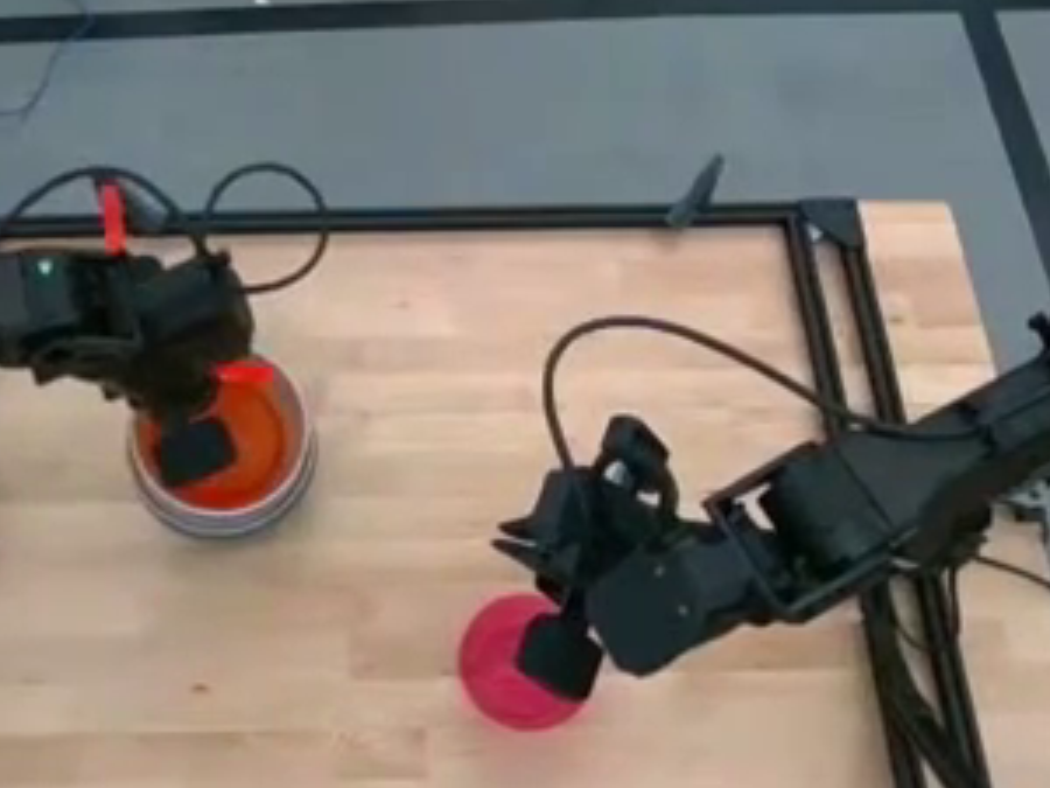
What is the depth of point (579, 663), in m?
0.690
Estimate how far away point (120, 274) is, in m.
0.759
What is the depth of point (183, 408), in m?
0.880
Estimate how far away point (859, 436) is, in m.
0.607
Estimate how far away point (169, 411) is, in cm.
87.1
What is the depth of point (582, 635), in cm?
69.2
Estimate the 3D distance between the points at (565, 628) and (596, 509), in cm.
7.8
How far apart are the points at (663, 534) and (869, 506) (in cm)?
12.3
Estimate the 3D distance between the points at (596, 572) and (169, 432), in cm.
36.2
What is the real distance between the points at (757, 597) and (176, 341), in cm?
40.7
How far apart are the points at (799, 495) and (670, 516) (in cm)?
9.4
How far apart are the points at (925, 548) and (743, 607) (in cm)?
39.0
